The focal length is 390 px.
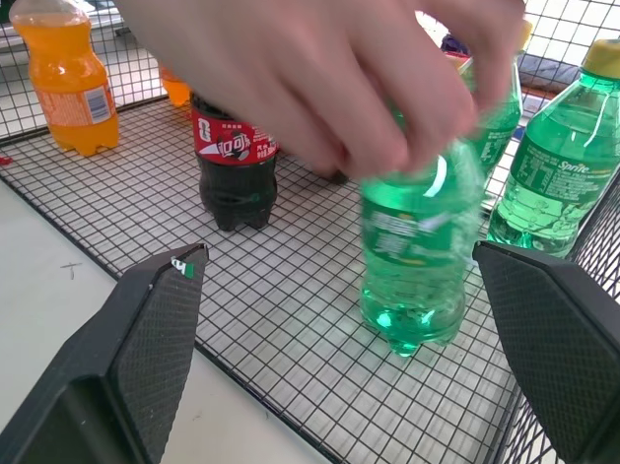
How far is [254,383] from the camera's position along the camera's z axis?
8.64 inches

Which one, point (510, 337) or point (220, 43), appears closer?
point (510, 337)

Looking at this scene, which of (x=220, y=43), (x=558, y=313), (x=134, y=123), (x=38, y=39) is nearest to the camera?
(x=558, y=313)

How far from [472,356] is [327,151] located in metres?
0.181

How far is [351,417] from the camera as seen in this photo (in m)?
0.210

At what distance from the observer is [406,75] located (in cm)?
11.2

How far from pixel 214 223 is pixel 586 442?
0.973 ft

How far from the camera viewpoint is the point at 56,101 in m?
0.343

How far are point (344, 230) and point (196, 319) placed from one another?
0.829ft

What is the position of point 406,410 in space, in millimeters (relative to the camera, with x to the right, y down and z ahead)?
(54, 99, 216)

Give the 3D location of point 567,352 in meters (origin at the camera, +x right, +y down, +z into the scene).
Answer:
(0.044, 0.021, 0.066)

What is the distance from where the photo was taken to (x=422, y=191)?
169mm

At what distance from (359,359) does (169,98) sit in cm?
44.2

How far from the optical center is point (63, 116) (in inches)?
13.91

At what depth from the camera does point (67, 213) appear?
1.060 feet

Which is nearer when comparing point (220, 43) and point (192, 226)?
point (220, 43)

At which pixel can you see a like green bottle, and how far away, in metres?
(555,165), 0.247 metres

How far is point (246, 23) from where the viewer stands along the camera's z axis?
11.1cm
